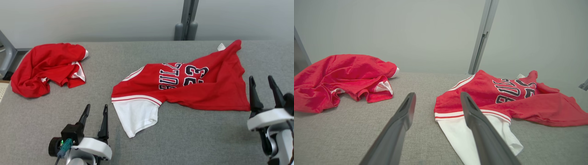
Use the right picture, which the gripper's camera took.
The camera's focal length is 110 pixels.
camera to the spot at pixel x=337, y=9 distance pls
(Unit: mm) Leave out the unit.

500

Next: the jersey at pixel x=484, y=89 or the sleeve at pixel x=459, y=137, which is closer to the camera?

sleeve

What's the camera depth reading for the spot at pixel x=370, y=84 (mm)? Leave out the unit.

264

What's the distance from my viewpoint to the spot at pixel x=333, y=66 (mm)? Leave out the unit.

270

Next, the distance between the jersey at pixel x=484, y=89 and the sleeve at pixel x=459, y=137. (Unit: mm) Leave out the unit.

114

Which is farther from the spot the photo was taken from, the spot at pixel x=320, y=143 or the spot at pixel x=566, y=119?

spot at pixel x=566, y=119

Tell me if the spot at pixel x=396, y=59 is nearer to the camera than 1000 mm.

Yes

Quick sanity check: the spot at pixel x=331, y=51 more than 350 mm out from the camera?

Yes

